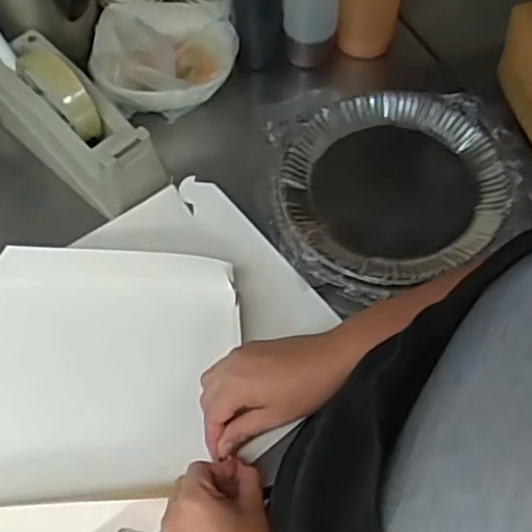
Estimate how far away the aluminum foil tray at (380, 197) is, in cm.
67.6
